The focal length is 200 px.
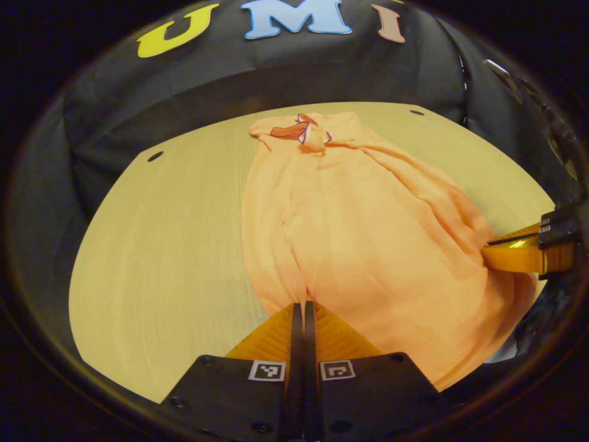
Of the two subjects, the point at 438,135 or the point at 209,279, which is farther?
the point at 438,135

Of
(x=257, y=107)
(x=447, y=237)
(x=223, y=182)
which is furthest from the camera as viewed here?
(x=257, y=107)

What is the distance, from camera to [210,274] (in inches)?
7.22

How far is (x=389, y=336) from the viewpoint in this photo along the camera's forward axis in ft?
0.386

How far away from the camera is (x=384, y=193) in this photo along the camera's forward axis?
22.0 centimetres

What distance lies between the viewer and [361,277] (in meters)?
0.157

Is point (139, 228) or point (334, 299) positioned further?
point (139, 228)

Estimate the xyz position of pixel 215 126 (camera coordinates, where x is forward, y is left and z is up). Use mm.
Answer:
(529, 259, 345)

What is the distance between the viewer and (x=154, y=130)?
20.34 inches

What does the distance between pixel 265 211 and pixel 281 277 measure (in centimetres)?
9.4

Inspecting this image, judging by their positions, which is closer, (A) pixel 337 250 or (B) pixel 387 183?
(A) pixel 337 250

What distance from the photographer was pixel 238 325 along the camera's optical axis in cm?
14.4

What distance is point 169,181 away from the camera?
0.329 meters

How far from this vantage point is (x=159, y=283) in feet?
0.587

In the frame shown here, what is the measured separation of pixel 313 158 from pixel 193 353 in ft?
1.049

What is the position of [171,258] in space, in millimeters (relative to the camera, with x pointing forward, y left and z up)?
(202, 151, -50)

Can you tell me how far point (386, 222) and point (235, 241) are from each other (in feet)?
0.539

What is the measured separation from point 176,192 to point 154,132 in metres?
0.507

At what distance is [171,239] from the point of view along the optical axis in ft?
0.730

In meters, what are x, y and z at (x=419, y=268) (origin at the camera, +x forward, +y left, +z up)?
(0.150, -0.115, -0.050)

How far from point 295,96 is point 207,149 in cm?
39.5

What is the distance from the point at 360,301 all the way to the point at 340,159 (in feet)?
0.747

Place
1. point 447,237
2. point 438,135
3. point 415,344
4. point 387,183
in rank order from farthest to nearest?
1. point 438,135
2. point 387,183
3. point 447,237
4. point 415,344
